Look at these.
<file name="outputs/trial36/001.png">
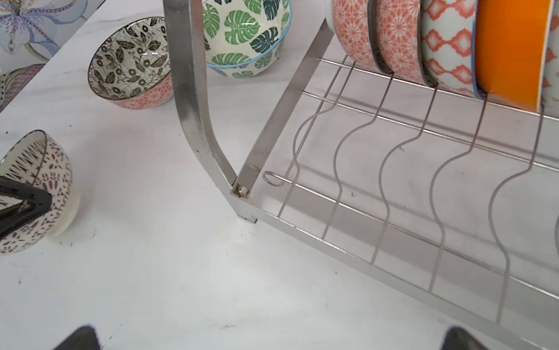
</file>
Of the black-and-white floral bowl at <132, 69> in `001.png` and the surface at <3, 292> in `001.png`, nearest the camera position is the surface at <3, 292> in `001.png`.
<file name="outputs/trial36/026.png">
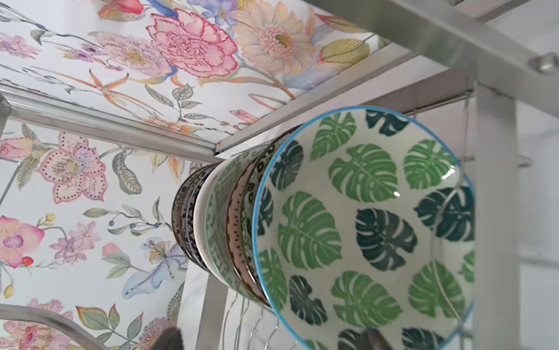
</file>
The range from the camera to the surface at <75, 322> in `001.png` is 317 mm.
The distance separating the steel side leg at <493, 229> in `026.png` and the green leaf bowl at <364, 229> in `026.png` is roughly 80 mm.
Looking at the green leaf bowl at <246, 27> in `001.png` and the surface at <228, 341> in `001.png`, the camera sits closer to the surface at <228, 341> in `001.png`.
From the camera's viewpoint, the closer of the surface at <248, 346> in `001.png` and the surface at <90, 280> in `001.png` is the surface at <248, 346> in `001.png`.
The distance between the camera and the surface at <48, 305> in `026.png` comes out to 765 mm.
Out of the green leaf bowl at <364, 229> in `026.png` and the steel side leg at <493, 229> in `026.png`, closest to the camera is the steel side leg.
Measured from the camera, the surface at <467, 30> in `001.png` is 230 mm away.
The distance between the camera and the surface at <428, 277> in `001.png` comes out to 277 mm.
